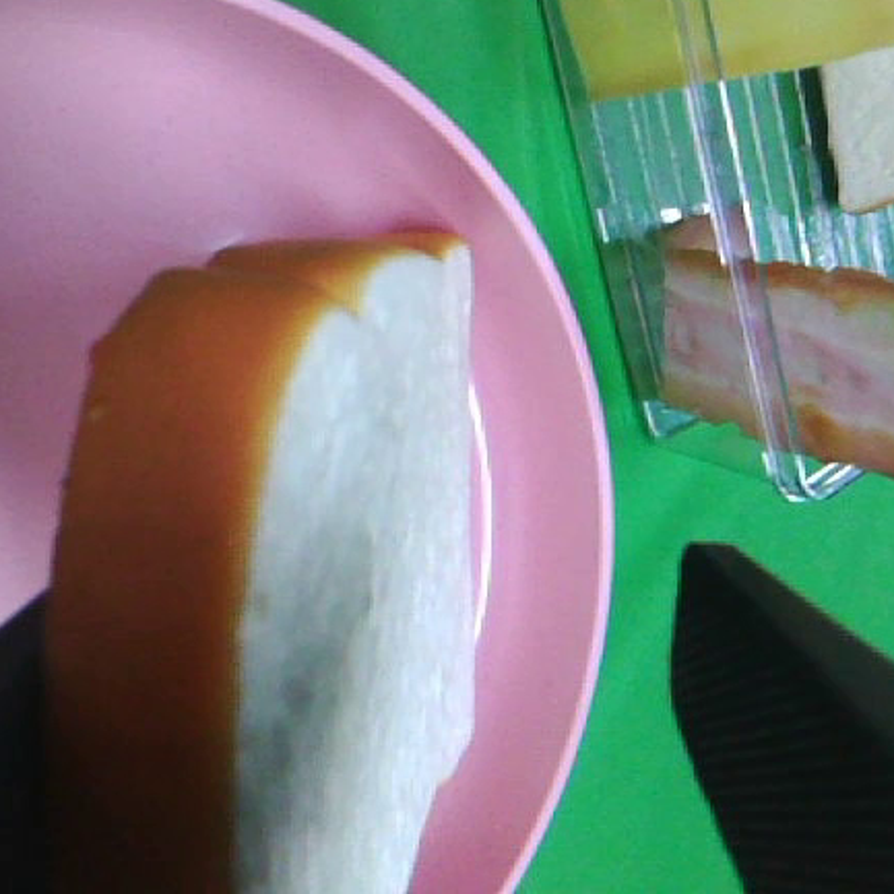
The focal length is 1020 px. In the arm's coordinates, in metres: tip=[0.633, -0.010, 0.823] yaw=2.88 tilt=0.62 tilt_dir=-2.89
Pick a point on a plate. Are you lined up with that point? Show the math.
Plate: pixel (3, 129)
Spot straight below the gripper: (158, 492)
Offset right in the image ≈ -0.027 m
Offset up in the image ≈ 0.063 m
Image right, in the arm's axes = (cos(yaw), sin(yaw)) = (cos(2.88), sin(2.88)) = (-0.966, 0.259)
Image up, in the arm's axes = (-sin(yaw), cos(yaw)) = (-0.259, -0.966)
Move = offset right × image right + offset up × image up = -0.027 × (-0.966, 0.259) + 0.063 × (-0.259, -0.966) = (0.010, -0.068) m
Target = tip + move = (0.633, -0.010) + (0.010, -0.068) = (0.643, -0.078) m
Length of the move = √(0.010² + (-0.068)²) = 0.069 m
Lined up (within 0.02 m)? 0.069 ≥ 0.02, so no
